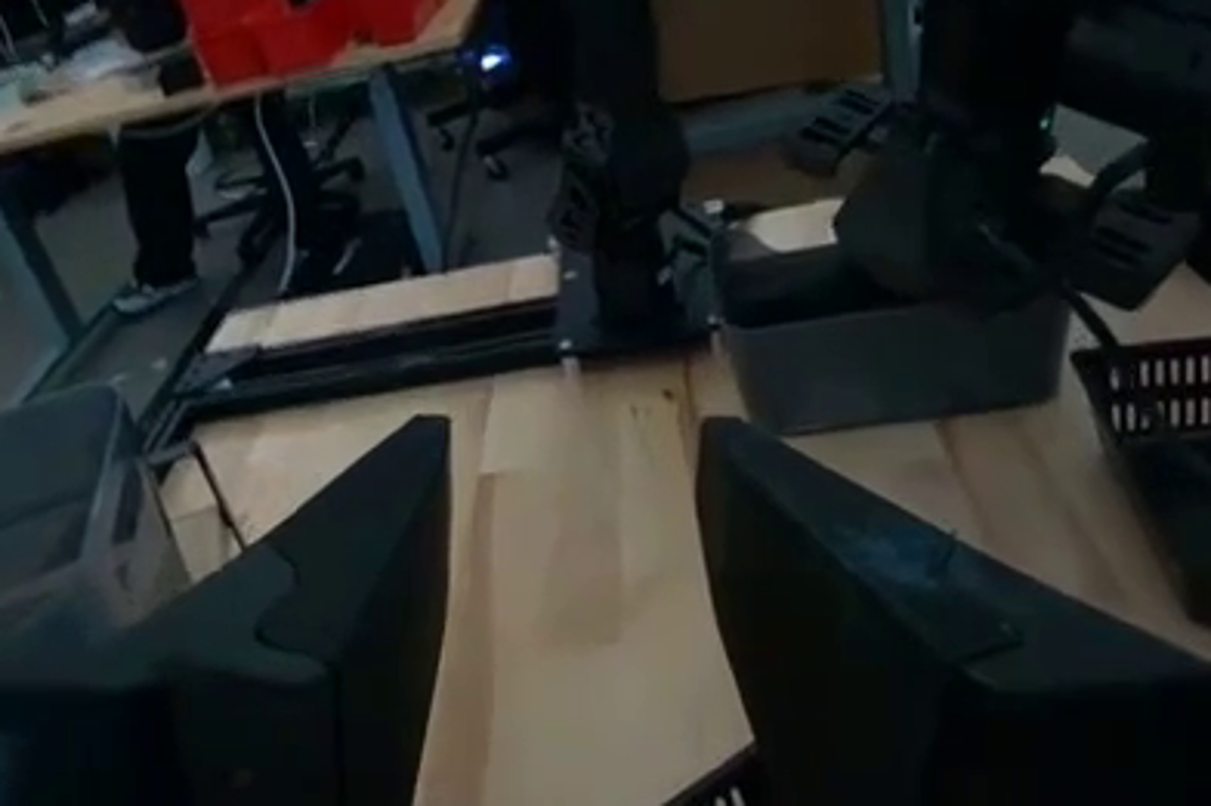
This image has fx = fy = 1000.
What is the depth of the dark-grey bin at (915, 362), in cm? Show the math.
Real span: about 18.4 cm
Opposite edges: (724, 344), (1064, 344)
Span in the image = 1064 - 724 = 340 px
Depth = focal length * real span / span in the image = 1000 * 18.4 / 340 = 54.1 cm
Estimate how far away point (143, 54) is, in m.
2.872
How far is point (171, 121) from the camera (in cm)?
279.2
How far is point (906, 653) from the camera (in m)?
0.065
